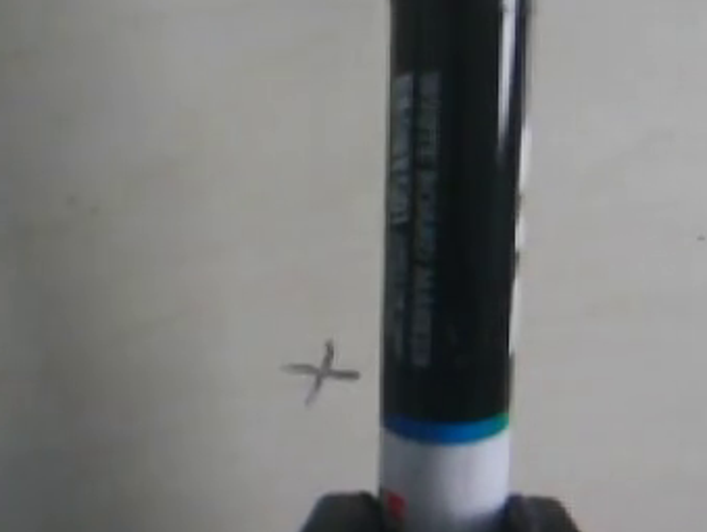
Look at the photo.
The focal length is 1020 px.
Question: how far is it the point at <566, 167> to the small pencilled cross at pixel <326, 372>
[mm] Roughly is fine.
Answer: Roughly 43 mm in a straight line.

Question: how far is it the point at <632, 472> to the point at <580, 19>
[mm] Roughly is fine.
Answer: Roughly 67 mm in a straight line.

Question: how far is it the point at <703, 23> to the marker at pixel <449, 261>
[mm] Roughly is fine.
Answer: Roughly 66 mm in a straight line.

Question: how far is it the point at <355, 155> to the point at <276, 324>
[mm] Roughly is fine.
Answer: Roughly 24 mm in a straight line.

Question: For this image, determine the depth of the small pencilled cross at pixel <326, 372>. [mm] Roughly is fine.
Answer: It's roughly 138 mm from the lens.

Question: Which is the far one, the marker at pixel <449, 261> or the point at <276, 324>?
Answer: The point at <276, 324> is more distant.

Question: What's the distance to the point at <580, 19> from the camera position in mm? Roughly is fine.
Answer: 137 mm, roughly.

